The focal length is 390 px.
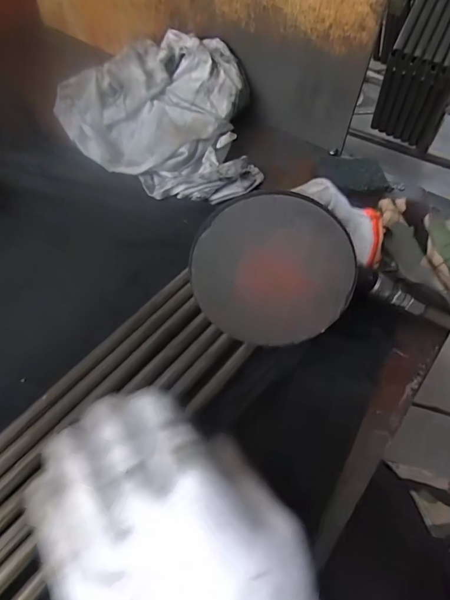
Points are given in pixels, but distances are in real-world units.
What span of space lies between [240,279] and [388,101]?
49.35 inches

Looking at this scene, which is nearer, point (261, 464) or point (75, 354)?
point (261, 464)

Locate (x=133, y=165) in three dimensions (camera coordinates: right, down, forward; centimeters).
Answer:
(-11.3, -16.6, 48.8)

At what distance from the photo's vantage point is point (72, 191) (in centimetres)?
47.1

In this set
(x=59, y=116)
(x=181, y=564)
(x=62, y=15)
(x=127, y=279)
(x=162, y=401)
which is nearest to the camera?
(x=181, y=564)

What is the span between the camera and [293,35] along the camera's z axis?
1.626 feet

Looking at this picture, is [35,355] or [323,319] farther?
[35,355]

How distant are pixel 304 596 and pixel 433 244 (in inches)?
11.20

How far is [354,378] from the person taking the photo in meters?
0.340

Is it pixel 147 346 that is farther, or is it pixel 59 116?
pixel 59 116

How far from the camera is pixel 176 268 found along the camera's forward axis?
0.401 metres

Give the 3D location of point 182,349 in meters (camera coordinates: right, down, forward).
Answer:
(-0.037, 0.043, 0.341)

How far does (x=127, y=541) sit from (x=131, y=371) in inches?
6.21

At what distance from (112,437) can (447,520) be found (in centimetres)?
30.4

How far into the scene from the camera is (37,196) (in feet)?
1.533

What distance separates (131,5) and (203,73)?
8.96 inches

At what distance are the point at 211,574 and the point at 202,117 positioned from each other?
48.1cm

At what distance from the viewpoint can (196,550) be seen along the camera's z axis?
0.174 metres

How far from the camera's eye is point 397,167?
1742 mm

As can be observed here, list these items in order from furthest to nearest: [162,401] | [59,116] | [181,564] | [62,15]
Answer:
[62,15], [59,116], [162,401], [181,564]

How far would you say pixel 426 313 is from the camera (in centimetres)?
35.1

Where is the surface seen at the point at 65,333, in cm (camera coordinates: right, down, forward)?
(-14.7, 3.1, 36.3)

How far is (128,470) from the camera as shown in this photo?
206 mm
